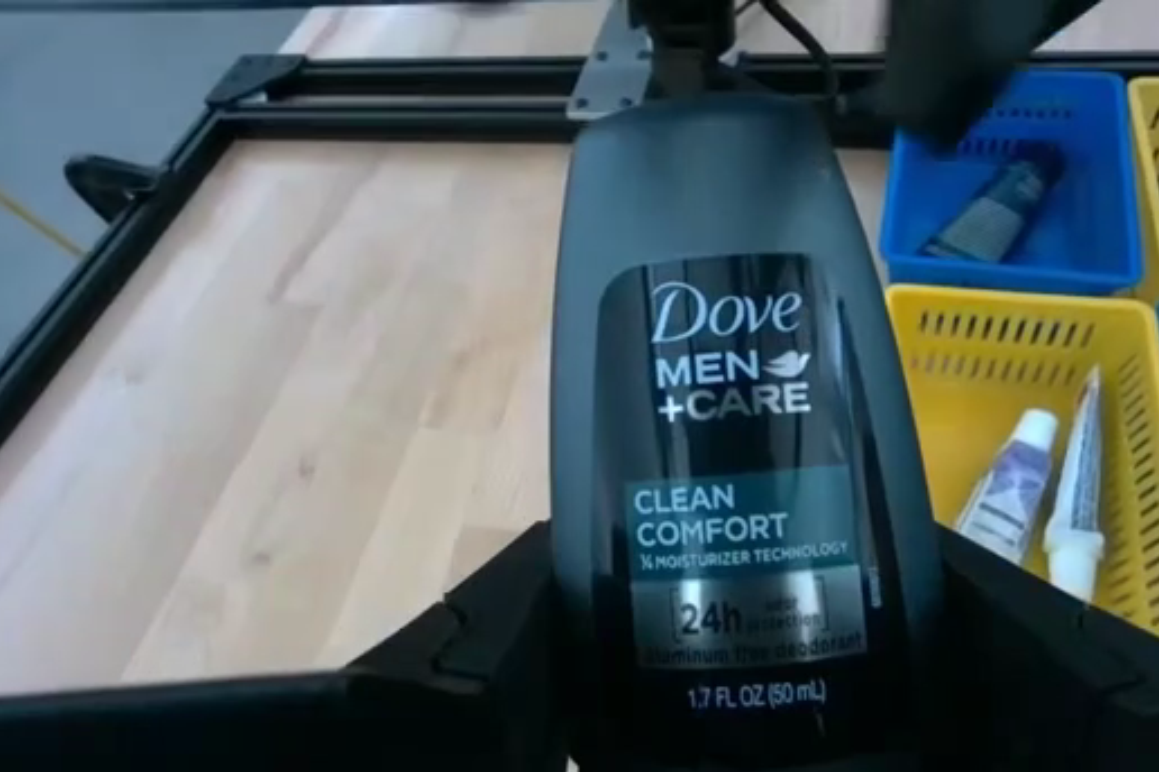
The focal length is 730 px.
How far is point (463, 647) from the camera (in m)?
0.067
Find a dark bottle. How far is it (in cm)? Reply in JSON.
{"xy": [746, 553], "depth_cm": 7.2}
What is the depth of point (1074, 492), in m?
0.296
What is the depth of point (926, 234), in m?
0.409
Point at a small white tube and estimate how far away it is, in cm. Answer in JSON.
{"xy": [1070, 537], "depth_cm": 29.1}
